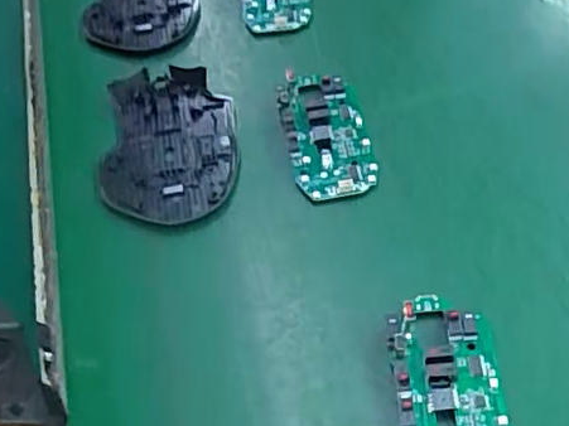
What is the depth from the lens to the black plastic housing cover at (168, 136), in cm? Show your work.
Edge pixels: (170, 65), (170, 227)
Physical span across the line of sight ~ 9.1 cm
Span in the image = 227 - 65 = 162 px
Focal length ~ 710 px
Distance from the camera = focal length * physical span / span in the image = 710 * 9.1 / 162 = 39.9 cm
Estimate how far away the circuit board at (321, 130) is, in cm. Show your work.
Edge pixels: (312, 74), (343, 199)
Physical span across the line of sight ~ 7.1 cm
Span in the image = sqrt((343 - 312)**2 + (199 - 74)**2) = 129 px
Distance from the camera = focal length * physical span / span in the image = 710 * 7.1 / 129 = 39.1 cm
